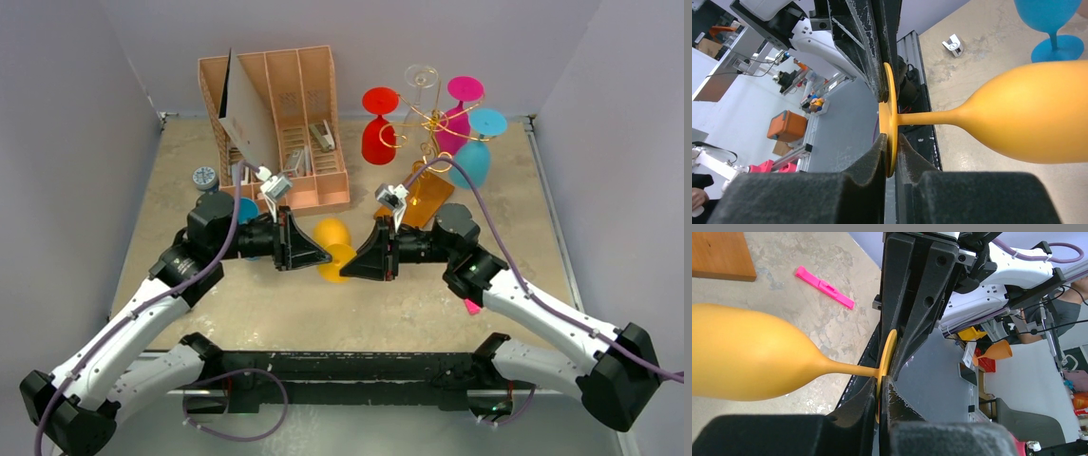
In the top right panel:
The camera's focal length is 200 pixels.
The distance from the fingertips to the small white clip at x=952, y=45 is seventeen inches.
